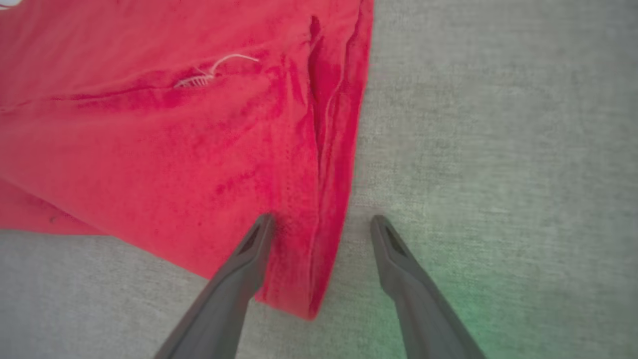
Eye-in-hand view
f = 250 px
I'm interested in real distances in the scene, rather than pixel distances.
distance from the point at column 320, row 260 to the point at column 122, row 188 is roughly 4.3 inches
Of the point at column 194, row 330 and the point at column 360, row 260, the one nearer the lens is the point at column 194, row 330.
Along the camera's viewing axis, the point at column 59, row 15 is 7.0 inches out.
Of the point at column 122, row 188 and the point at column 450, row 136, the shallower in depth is the point at column 450, row 136.
